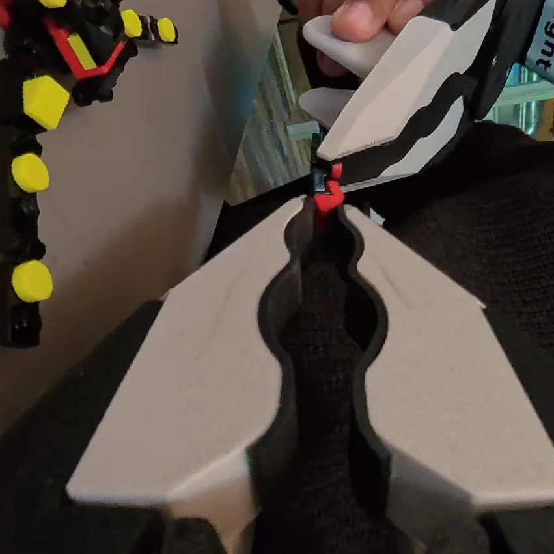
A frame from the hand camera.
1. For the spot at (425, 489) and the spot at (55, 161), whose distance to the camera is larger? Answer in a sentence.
Of the two, the spot at (425, 489) and the spot at (55, 161), the farther is the spot at (55, 161).
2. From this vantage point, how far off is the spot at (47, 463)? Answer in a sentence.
In this image, the depth of the spot at (47, 463) is roughly 73 mm.
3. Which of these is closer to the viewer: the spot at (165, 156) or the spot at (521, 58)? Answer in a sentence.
Weighing the spot at (165, 156) against the spot at (521, 58) for camera distance, the nearer is the spot at (165, 156).
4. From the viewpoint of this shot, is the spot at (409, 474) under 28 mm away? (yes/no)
no
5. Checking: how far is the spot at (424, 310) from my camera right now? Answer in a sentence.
The spot at (424, 310) is at a depth of 92 mm.
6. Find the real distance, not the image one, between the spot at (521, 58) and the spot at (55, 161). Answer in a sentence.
The direct distance between the spot at (521, 58) and the spot at (55, 161) works out to 231 mm.
